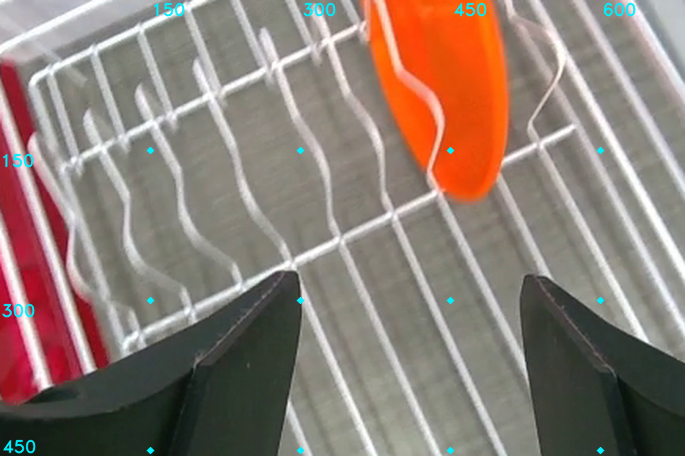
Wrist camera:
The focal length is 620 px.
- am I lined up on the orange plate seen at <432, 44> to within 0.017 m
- no
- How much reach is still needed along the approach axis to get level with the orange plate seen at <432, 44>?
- 0.152 m
